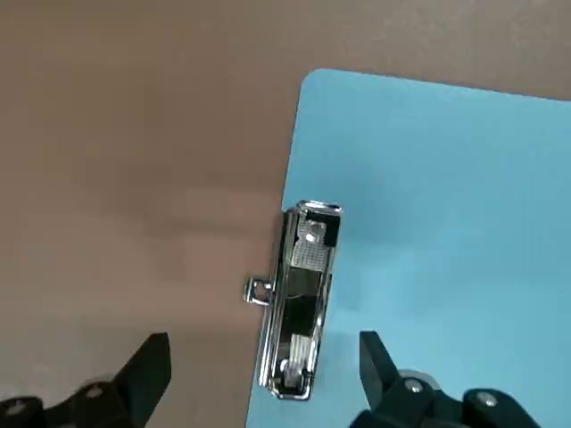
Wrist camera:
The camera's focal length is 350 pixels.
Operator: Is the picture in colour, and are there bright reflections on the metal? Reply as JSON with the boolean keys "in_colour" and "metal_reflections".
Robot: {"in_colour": true, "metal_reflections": true}
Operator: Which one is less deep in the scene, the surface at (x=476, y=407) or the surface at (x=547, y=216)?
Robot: surface at (x=476, y=407)
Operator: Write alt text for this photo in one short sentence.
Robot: A blue clipboard with a shiny metal clip lies on a brown surface, with black gripper fingers at the bottom.
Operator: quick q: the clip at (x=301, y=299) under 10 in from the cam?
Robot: yes
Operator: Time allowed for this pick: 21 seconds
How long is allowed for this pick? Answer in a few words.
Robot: 21 seconds
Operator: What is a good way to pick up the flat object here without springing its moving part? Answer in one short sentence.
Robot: Grip the blue board by its edge, away from the metal clip.
